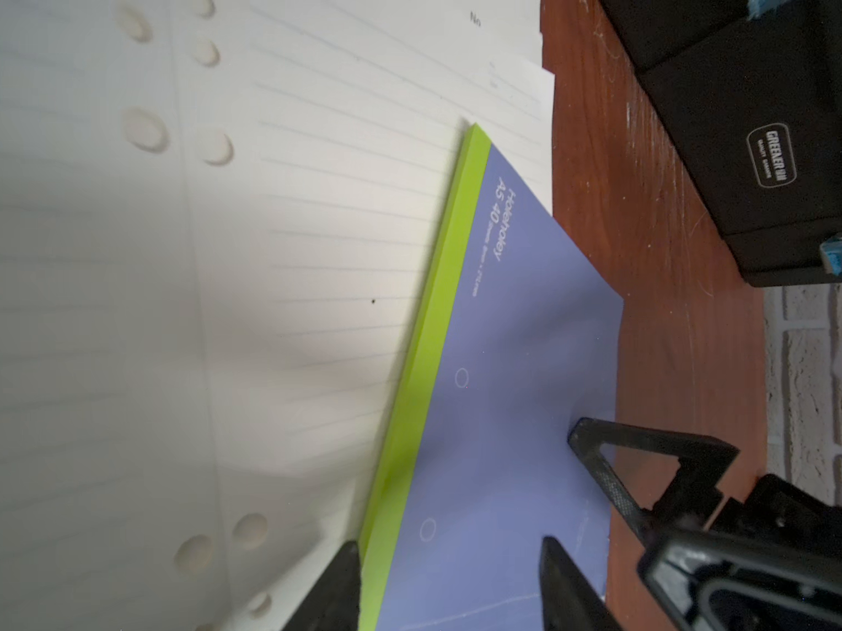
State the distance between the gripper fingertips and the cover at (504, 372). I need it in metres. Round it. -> roughly 0.07 m
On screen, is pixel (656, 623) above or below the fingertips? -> Pixel (656, 623) appears below the fingertips in the photo.
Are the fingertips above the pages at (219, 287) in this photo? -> No.
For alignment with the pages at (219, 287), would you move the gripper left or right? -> Left, no doubt.
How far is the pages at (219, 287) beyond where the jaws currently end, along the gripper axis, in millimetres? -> 25 mm ahead.
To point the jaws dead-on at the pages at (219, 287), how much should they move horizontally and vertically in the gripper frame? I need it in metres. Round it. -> Shift 0.06 m left and 0.06 m up.
